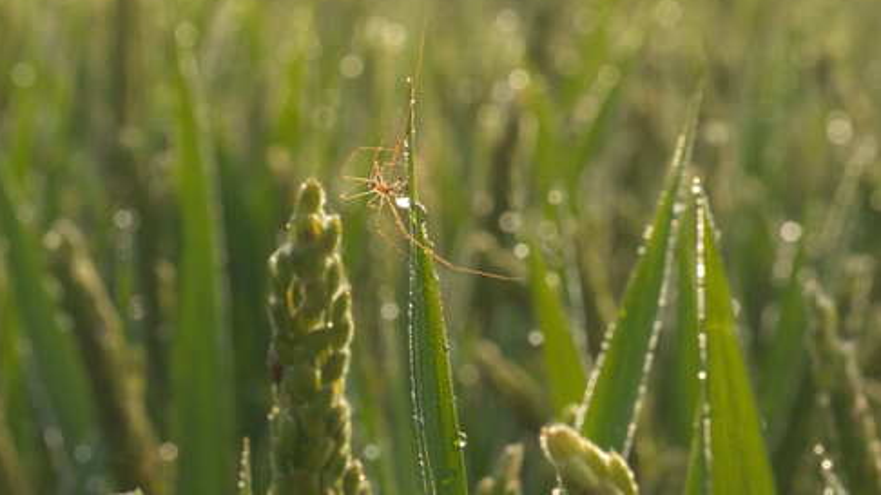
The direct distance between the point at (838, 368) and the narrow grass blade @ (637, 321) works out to 3.5 cm.
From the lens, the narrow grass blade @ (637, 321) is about 34.4 cm away.
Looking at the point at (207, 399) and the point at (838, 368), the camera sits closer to the point at (838, 368).
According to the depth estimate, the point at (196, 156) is 44.5 cm from the camera.
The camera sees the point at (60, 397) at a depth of 43.7 cm.
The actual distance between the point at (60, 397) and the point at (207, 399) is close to 4.7 cm.
